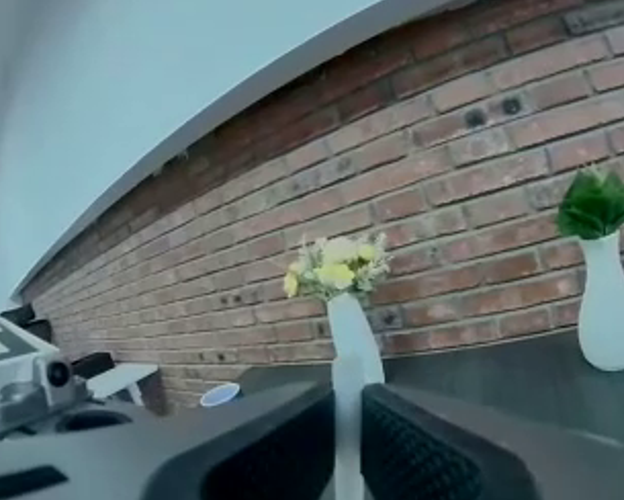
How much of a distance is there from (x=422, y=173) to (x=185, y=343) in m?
1.006

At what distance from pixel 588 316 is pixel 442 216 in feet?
1.050

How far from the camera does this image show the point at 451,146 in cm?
54.1

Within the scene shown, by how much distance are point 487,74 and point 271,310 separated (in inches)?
30.30

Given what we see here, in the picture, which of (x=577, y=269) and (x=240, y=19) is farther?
(x=240, y=19)

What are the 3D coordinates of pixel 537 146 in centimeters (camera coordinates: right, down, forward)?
(41.0, -18.9, 45.9)

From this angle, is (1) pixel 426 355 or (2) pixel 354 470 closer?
(2) pixel 354 470

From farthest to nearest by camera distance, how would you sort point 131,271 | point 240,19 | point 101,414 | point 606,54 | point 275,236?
point 131,271
point 275,236
point 240,19
point 606,54
point 101,414

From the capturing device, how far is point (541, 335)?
1.656 feet

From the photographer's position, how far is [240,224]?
33.69 inches

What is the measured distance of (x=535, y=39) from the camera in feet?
1.361

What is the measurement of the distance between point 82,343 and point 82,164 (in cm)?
134.4

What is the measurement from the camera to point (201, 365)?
107.9 centimetres

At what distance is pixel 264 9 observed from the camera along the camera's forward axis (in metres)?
0.544

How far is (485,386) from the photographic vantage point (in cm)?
44.6

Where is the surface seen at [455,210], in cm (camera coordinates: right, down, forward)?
(28.1, -7.8, 56.1)

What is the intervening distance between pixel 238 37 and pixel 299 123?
0.786 feet

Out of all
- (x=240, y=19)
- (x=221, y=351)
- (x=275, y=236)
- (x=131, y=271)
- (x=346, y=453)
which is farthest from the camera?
(x=131, y=271)

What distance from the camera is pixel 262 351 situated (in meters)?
0.901

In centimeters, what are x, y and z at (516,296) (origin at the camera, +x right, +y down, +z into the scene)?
(39.9, 9.5, 52.5)

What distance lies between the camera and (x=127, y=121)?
2.775 ft

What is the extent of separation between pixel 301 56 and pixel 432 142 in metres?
0.318

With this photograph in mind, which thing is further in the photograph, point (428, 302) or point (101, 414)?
point (428, 302)
